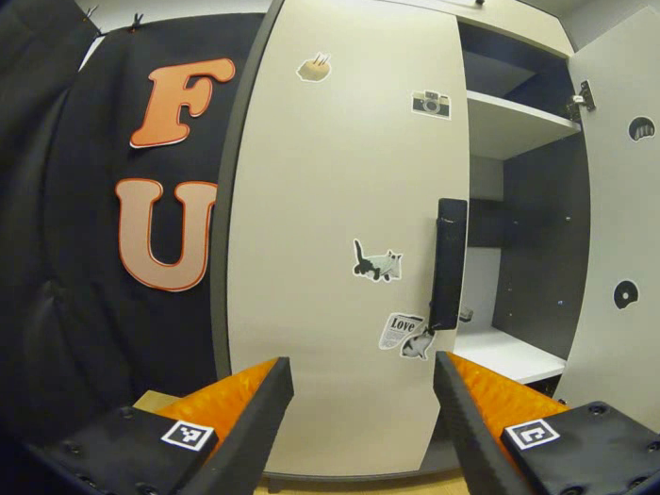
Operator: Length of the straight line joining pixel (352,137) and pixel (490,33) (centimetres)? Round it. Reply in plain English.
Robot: 34 cm or so.
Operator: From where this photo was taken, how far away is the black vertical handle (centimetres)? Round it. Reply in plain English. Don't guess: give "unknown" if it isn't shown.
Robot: Looks like 27 cm.
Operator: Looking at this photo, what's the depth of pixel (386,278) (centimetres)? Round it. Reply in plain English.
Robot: 30 cm or so.
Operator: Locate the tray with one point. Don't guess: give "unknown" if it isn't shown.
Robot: unknown
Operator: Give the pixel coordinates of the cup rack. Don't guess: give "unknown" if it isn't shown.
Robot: unknown
